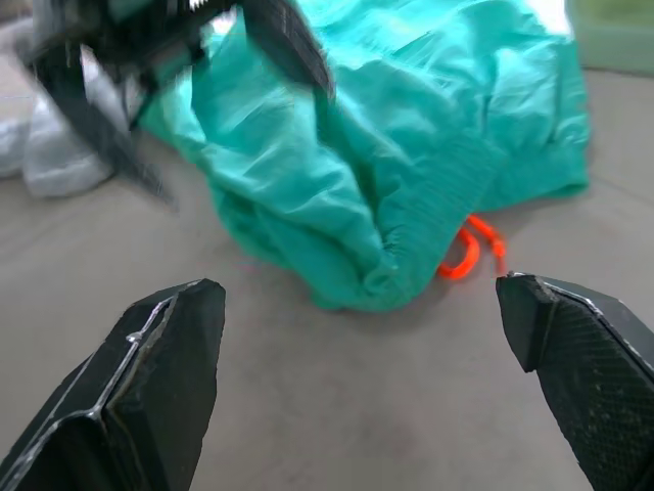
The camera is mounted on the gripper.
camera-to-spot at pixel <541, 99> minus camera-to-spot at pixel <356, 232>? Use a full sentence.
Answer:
The depth of the spot at pixel <541, 99> minus the depth of the spot at pixel <356, 232> comes out to 78 millimeters.
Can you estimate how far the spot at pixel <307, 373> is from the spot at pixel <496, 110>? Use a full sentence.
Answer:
As the crow flies, the spot at pixel <496, 110> to the spot at pixel <307, 373> is 191 millimeters.
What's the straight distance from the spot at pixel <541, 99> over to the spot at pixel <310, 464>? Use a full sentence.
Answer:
Between the spot at pixel <541, 99> and the spot at pixel <310, 464>, the distance is 242 millimeters.
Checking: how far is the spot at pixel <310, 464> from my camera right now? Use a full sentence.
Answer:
The camera is separated from the spot at pixel <310, 464> by 145 millimeters.
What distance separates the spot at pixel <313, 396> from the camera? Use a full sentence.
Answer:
The z-distance from the camera to the spot at pixel <313, 396> is 161 millimeters.
